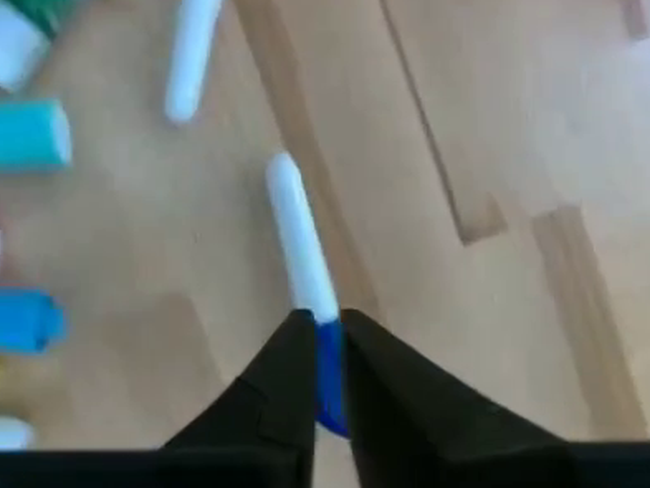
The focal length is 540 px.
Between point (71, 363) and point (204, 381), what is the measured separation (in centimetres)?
4.0

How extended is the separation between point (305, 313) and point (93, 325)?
85 millimetres

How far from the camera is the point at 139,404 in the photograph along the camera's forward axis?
16.1cm

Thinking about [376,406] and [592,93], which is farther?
[592,93]

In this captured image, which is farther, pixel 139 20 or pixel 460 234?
pixel 460 234

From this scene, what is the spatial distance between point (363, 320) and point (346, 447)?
0.294 ft

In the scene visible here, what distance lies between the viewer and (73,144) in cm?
15.3

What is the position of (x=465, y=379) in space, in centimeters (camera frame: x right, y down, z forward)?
(4.6, 4.5, 18.2)

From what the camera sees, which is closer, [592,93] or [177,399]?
[177,399]

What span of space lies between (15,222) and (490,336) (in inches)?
6.02

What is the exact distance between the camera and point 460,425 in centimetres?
6.4

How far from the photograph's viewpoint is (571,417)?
19.1 cm

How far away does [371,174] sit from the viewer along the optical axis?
0.172 metres

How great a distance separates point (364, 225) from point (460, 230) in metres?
0.032

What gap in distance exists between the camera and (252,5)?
162mm

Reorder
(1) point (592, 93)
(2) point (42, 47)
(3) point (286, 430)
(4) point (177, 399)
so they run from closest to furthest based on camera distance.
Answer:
1. (3) point (286, 430)
2. (2) point (42, 47)
3. (4) point (177, 399)
4. (1) point (592, 93)

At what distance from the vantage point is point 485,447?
0.060m

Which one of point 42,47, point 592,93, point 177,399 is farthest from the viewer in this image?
point 592,93

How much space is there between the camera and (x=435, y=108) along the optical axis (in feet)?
0.576

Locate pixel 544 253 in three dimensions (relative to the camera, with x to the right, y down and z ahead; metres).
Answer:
(0.073, 0.003, 0.186)

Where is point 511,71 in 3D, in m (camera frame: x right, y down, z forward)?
(0.060, -0.056, 0.180)

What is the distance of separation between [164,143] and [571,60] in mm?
135

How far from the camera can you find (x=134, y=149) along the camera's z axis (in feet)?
0.515
